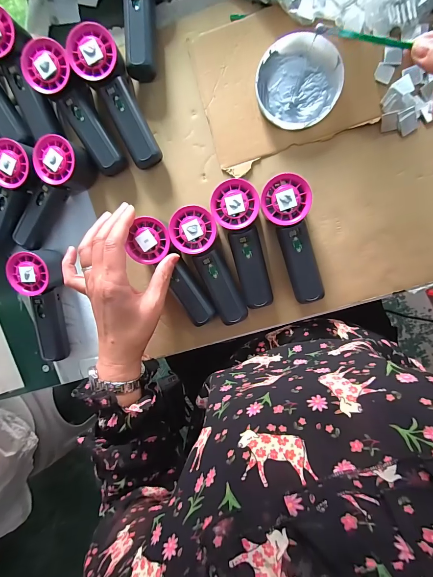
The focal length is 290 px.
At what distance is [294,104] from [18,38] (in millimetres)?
347

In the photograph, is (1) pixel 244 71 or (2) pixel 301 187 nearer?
(2) pixel 301 187

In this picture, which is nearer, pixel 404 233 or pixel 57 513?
pixel 404 233

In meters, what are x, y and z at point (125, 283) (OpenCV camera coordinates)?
(-0.096, -0.005, 0.307)

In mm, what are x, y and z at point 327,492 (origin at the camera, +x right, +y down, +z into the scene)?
(63, 116, 165)

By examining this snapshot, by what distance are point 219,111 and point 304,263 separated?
0.226 metres

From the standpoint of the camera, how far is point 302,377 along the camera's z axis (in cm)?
25.0

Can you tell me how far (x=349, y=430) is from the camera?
19.8cm

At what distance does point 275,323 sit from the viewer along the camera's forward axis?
15.79 inches

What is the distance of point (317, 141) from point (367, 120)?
0.062 m

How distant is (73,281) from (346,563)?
0.338 m

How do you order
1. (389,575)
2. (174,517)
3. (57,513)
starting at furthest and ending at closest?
(57,513) → (174,517) → (389,575)

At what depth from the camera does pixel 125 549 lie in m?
0.248

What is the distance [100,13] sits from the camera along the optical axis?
393mm

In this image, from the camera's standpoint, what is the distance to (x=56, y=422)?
2.677ft

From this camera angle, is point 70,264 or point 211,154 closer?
point 70,264

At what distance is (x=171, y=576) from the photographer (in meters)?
0.173

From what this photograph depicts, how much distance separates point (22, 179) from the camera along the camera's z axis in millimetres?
370

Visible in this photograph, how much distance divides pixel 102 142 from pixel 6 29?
16.6 cm

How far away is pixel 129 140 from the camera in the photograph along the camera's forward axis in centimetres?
36.3

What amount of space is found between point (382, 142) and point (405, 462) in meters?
0.359

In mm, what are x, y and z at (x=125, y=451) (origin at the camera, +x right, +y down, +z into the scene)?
(-101, 182, 325)

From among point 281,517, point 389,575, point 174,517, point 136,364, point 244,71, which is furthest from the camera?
point 244,71
